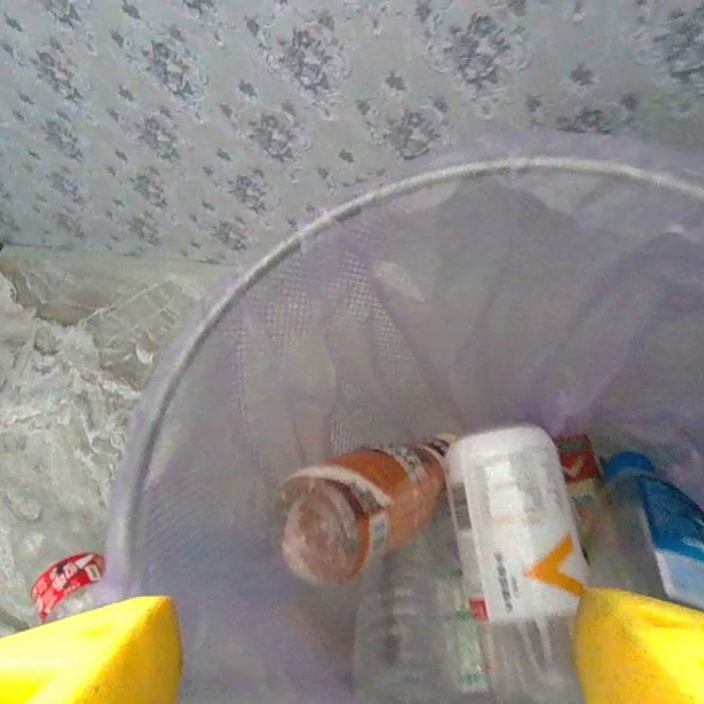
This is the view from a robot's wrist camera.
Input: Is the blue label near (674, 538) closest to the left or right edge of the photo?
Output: right
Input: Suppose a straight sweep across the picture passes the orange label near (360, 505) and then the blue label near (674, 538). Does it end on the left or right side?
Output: right
